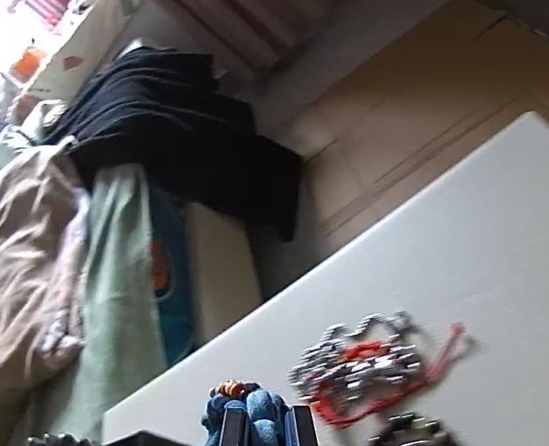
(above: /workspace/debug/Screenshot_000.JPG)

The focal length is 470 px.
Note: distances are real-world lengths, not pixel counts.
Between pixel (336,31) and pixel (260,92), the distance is 13.6 inches.
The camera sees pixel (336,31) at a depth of 59.4 inches.
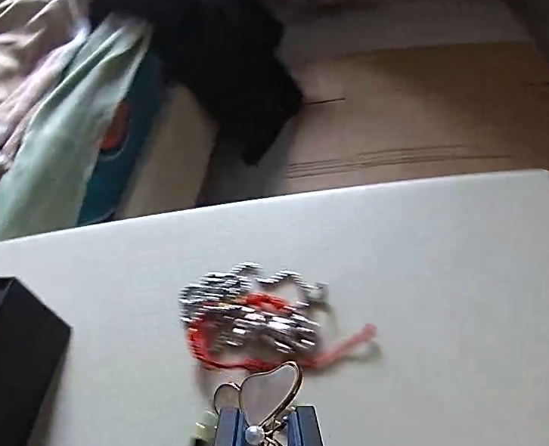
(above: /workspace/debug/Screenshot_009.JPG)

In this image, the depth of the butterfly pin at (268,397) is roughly 5.8 inches.
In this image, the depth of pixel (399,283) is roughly 8.8 inches.
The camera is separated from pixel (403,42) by 48.9 inches.
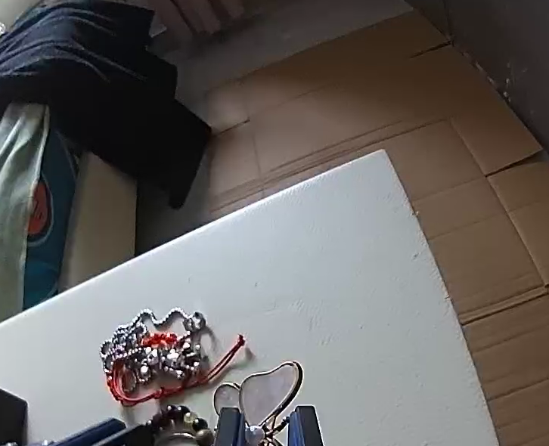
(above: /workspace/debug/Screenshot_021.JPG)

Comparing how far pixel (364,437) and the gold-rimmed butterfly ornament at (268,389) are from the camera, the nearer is the gold-rimmed butterfly ornament at (268,389).
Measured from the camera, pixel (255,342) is 9.6 inches away.
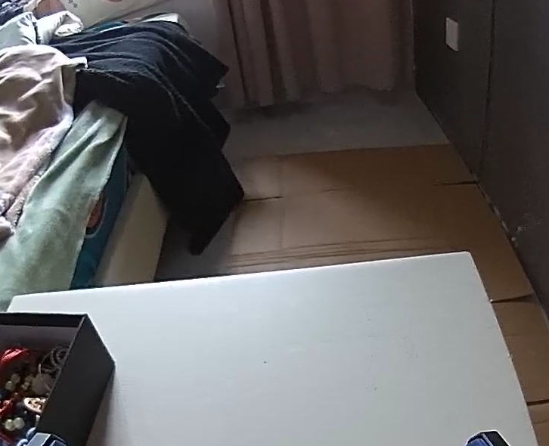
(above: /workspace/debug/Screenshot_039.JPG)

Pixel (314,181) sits 52.3 inches from the camera.
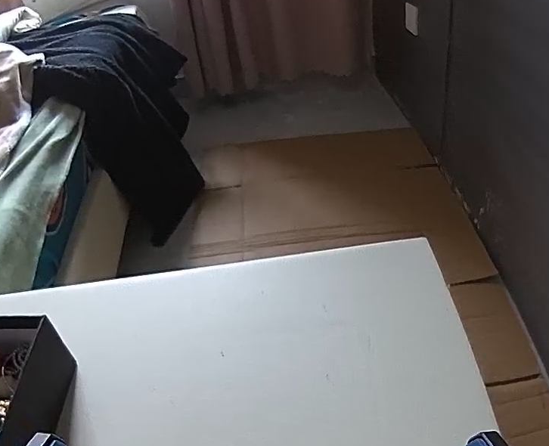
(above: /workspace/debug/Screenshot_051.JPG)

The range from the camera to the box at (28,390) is 10.2 inches.
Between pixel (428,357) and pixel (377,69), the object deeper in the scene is pixel (377,69).
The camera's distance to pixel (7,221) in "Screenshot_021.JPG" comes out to 22.3 inches.
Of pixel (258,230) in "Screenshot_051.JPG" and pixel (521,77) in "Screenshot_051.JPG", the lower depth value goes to pixel (521,77) in "Screenshot_051.JPG".
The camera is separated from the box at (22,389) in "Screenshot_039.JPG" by 11.6 inches.
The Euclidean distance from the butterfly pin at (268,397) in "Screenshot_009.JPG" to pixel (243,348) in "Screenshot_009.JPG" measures 3.2 inches.
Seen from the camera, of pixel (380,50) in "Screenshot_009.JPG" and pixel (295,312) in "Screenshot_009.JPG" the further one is pixel (380,50) in "Screenshot_009.JPG".
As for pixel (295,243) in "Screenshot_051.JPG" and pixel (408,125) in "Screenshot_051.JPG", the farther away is pixel (408,125) in "Screenshot_051.JPG".
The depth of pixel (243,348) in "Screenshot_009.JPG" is 8.9 inches.
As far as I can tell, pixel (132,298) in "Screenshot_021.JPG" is 12.0 inches from the camera.
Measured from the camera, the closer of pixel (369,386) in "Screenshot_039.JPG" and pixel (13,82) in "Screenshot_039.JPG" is pixel (369,386) in "Screenshot_039.JPG".
